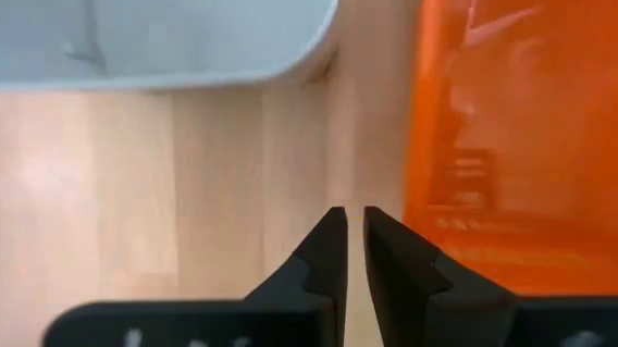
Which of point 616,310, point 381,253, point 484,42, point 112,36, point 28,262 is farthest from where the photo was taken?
point 28,262

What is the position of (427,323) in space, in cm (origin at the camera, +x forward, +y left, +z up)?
(6.0, -2.0, -2.6)

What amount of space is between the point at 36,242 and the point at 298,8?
192mm

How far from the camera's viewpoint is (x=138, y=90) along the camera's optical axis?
0.585ft

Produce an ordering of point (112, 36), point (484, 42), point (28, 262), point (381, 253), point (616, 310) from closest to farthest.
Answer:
1. point (616, 310)
2. point (381, 253)
3. point (484, 42)
4. point (112, 36)
5. point (28, 262)

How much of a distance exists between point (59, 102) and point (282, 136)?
0.122 metres

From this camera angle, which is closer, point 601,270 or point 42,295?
point 601,270

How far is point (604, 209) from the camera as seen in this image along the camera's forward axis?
142 millimetres

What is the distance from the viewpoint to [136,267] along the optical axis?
0.192 m

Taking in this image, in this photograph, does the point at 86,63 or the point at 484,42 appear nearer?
the point at 484,42

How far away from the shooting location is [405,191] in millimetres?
157

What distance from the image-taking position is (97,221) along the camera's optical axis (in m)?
0.194

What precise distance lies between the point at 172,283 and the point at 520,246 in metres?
0.170

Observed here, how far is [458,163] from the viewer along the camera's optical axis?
150 millimetres

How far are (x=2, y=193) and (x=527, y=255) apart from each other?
27.3 centimetres

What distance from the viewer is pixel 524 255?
5.78 inches

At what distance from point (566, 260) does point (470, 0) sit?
0.383ft

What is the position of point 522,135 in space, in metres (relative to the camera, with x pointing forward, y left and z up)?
(0.145, -0.091, 0.016)

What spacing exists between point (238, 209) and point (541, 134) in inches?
5.54

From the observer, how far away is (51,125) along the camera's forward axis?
19.1cm

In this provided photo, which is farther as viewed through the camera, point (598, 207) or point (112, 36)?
point (112, 36)

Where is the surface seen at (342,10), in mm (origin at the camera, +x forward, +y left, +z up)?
(153, -15, 72)

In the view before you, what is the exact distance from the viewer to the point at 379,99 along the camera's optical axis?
155 millimetres
